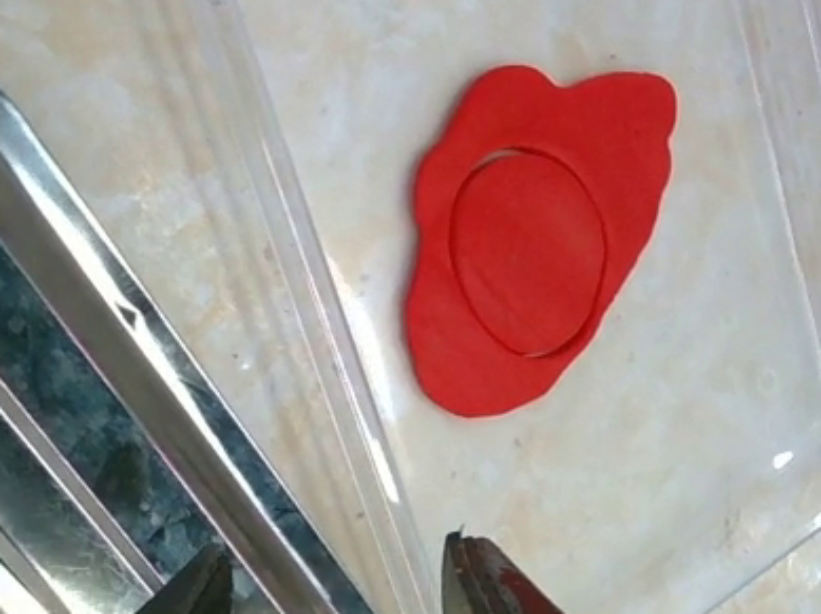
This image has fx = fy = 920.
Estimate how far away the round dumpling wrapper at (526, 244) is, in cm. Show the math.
Actual size ≈ 6.4 cm
Opposite edges: (491, 162), (567, 340)
Size in pixels = √((567 − 491)² + (340 − 162)²) = 194 px
Distance from the camera = focal length × actual size ÷ size in pixels = 920 × 6.4 ÷ 194 = 30.4 cm
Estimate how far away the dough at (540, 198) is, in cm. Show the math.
Actual size ≈ 10.9 cm
Opposite edges: (525, 406), (549, 78)
Size in pixels = √((549 − 525)² + (406 − 78)²) = 329 px
Distance from the camera = focal length × actual size ÷ size in pixels = 920 × 10.9 ÷ 329 = 30.5 cm
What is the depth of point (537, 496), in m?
0.313
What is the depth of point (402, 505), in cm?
28.5
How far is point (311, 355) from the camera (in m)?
0.266
